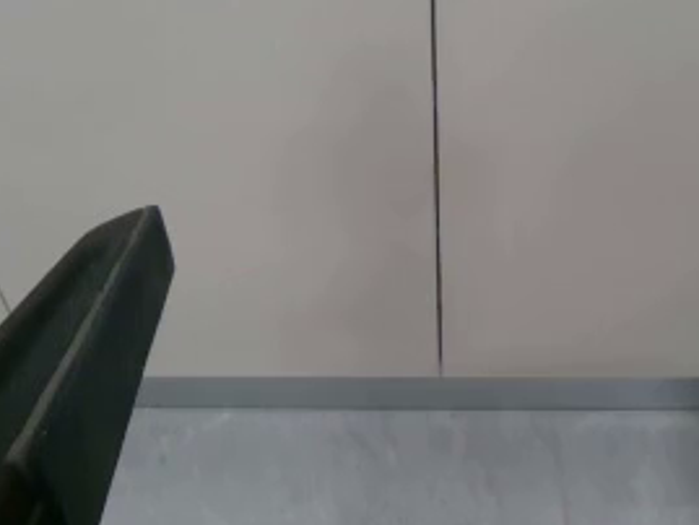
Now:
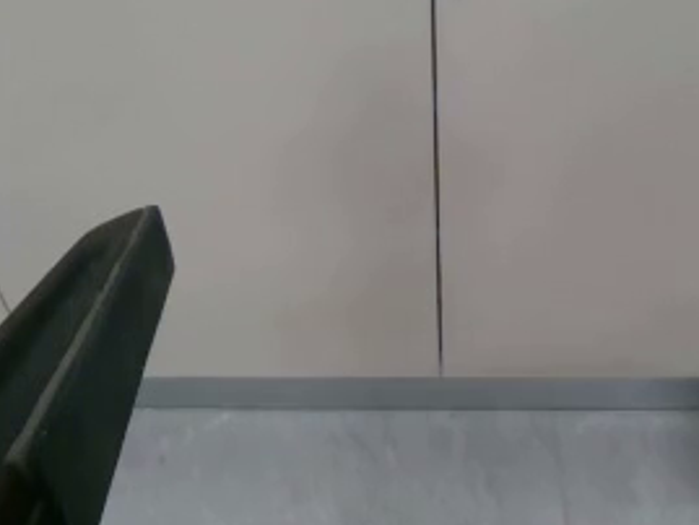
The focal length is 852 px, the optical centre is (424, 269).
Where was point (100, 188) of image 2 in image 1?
[100, 188]
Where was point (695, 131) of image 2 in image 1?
[694, 131]
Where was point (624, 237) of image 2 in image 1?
[624, 237]
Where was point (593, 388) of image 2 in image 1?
[593, 388]
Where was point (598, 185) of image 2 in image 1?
[598, 185]
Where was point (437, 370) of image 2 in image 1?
[437, 370]
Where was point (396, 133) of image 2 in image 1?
[395, 133]
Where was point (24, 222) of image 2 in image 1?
[24, 221]
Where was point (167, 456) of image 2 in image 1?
[167, 455]
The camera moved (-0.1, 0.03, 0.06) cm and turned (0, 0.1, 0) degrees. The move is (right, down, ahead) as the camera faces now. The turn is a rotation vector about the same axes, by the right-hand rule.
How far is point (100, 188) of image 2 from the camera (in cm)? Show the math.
In image 1: (100, 188)
Lens distortion: small
Without the rotation = (100, 188) rotated by (0, -0.1, 0) degrees = (98, 188)
Parallax in x = 98 - 100 = -2 px, too small to triangulate
Depth: about 70.9 cm
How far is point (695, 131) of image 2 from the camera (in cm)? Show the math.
In image 1: (694, 131)
Lens distortion: small
Without the rotation = (694, 131) rotated by (0, -0.1, 0) degrees = (692, 131)
Parallax in x = 692 - 695 = -3 px, too small to triangulate
Depth: about 66.0 cm
